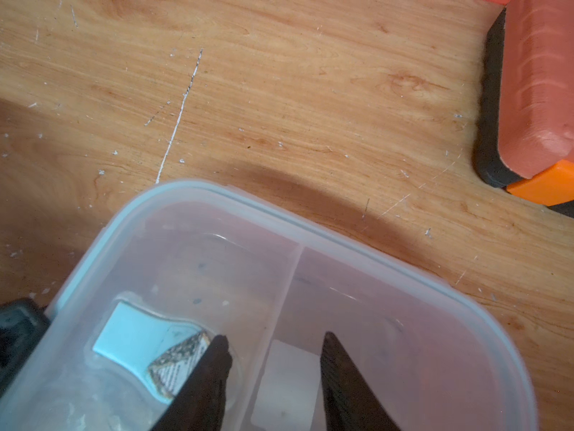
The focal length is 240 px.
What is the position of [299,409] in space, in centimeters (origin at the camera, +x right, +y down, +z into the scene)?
(0.7, 10.7, 14.6)

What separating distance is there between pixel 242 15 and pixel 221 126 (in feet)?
0.401

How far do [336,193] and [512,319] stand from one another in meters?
0.145

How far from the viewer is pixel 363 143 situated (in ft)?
0.672

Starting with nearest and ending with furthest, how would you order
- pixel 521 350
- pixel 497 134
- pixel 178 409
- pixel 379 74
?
pixel 178 409, pixel 521 350, pixel 497 134, pixel 379 74

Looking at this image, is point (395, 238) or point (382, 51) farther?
point (382, 51)

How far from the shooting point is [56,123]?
0.179 m

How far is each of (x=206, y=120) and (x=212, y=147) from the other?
24 millimetres

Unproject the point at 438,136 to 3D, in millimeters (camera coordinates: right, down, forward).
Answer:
(130, -64, 215)

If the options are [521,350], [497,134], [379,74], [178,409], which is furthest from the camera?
[379,74]

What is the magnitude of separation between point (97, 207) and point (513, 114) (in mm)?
310

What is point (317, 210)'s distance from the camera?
18.3cm

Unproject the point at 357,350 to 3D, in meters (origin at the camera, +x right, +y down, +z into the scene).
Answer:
(0.045, 0.080, 0.159)

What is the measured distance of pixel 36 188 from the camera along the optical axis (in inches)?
6.44

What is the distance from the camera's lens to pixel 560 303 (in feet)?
0.606

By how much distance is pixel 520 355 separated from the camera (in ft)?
0.561

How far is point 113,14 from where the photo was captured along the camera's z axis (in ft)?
0.708

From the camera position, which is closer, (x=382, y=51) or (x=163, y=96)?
(x=163, y=96)

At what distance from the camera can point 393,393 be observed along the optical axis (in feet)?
0.511

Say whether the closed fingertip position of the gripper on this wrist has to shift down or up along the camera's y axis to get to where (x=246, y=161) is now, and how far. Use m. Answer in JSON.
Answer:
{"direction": "up", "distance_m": 0.088}

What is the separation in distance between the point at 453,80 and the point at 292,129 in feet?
0.543

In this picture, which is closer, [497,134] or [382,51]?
[497,134]

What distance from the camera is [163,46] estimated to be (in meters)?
0.212

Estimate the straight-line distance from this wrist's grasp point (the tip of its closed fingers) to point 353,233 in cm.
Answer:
10.7

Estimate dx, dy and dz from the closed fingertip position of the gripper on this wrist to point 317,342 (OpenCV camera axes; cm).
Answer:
(2.4, 2.6, 5.9)

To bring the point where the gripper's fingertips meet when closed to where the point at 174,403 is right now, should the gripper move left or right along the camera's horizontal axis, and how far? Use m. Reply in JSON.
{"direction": "left", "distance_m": 0.025}

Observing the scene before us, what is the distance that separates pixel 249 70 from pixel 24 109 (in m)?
0.184
